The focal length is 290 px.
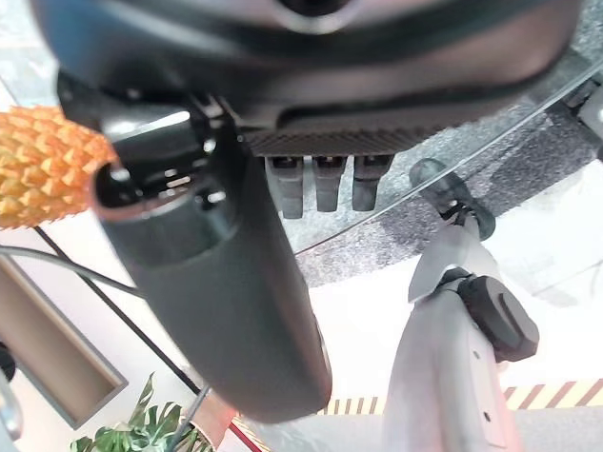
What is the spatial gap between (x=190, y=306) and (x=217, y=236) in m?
0.017

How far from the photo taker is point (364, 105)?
0.053 m

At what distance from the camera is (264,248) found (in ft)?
0.199

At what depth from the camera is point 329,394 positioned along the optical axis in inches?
3.54

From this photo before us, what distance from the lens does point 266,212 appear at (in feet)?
0.205

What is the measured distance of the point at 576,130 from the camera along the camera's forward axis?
0.529m

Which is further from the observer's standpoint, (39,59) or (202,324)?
(39,59)

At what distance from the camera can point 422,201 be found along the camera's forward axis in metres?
0.687

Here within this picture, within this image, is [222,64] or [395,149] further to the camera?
[395,149]

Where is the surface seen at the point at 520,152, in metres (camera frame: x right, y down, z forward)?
(0.442, -0.148, 0.586)

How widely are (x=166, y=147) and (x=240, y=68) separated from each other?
1.8 cm

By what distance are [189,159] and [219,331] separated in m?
0.036

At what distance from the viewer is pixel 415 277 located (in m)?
0.358

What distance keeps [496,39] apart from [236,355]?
0.245 ft

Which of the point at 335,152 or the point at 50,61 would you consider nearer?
the point at 335,152

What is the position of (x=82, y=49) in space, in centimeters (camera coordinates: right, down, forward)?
(-3.2, -2.6, 4.2)

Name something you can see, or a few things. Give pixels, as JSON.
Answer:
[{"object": "pineapple", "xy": [40, 179]}]

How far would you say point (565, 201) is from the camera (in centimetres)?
58.8
